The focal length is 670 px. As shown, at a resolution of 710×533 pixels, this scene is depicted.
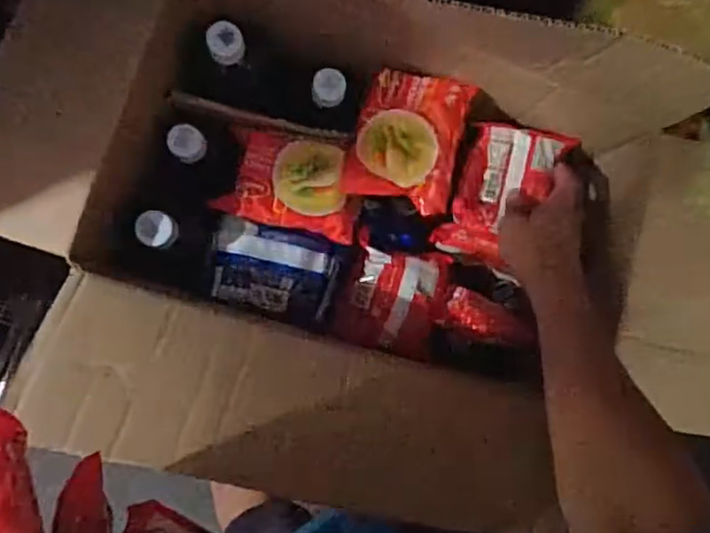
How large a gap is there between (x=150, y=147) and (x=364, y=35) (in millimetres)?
219

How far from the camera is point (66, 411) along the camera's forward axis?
447 mm

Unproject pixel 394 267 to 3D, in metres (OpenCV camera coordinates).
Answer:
(0.038, 0.001, 0.636)

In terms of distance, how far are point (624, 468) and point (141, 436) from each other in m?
0.309

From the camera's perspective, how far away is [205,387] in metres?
0.476

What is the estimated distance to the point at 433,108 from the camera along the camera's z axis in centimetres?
61.2

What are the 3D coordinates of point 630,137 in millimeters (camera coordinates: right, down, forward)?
(243, -114, 572)

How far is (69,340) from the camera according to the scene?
478 millimetres

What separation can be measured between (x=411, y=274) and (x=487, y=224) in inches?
3.52

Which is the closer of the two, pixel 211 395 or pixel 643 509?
pixel 643 509

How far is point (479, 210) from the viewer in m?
0.648

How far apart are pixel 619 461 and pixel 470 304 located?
9.51 inches

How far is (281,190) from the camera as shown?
24.07 inches

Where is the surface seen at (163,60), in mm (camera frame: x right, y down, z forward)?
(-165, -178, 591)

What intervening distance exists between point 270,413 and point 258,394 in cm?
1.7

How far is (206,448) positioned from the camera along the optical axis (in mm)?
447

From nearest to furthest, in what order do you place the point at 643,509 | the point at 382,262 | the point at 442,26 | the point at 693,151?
the point at 643,509 < the point at 693,151 < the point at 442,26 < the point at 382,262

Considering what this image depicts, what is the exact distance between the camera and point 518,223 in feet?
1.891

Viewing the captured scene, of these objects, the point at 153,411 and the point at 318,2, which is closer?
the point at 153,411

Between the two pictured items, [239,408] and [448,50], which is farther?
[448,50]

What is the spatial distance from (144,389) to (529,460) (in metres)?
0.306

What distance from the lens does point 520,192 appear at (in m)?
0.635

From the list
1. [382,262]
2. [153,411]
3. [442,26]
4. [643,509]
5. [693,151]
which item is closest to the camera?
[643,509]
